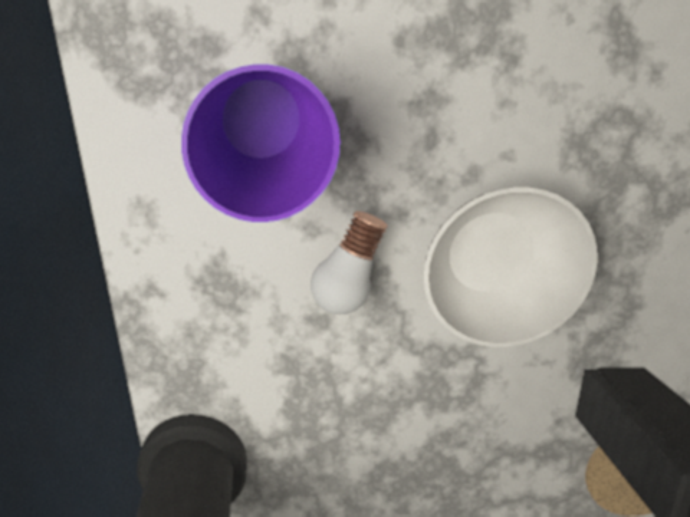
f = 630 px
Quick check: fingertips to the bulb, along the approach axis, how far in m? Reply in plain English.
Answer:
Approximately 0.310 m.
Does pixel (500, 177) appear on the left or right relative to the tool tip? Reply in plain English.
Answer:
Right, that's it.
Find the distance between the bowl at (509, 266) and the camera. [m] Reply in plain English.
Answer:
Depth: 0.466 m.
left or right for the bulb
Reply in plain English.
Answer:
I'm going with right.
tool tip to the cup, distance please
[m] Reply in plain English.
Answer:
Estimated at 0.346 m.
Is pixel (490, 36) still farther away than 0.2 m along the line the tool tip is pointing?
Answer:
yep
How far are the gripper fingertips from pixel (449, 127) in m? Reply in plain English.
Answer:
Pixel (449, 127) is 0.373 m away.
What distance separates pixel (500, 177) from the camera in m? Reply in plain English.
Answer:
I'd say 0.448 m.
